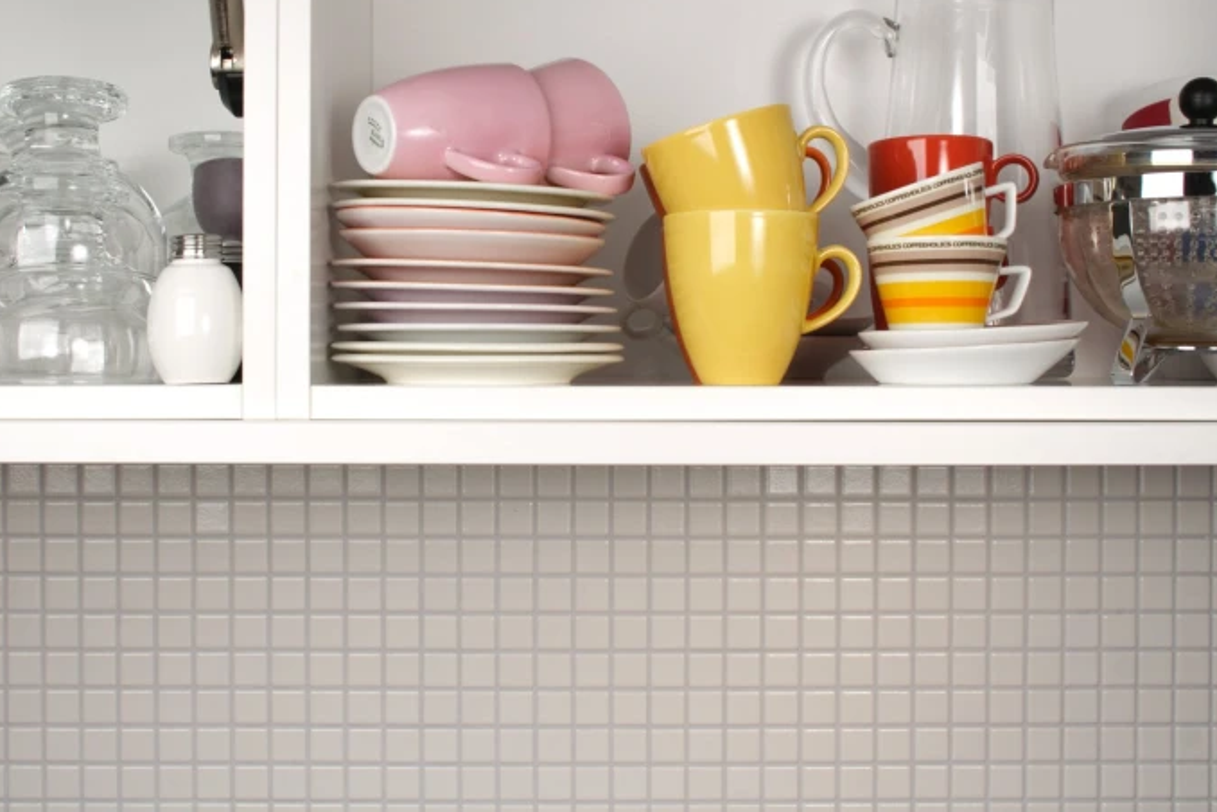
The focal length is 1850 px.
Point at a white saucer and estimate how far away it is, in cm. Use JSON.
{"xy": [476, 369], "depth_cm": 97.1}
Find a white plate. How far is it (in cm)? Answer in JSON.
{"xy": [480, 347], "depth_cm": 96.4}
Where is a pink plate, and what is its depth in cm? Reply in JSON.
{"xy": [469, 313], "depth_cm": 98.2}
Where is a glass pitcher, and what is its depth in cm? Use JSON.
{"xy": [968, 79], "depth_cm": 108.3}
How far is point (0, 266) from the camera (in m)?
1.029
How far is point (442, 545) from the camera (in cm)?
120.9
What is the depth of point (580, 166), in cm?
103.6
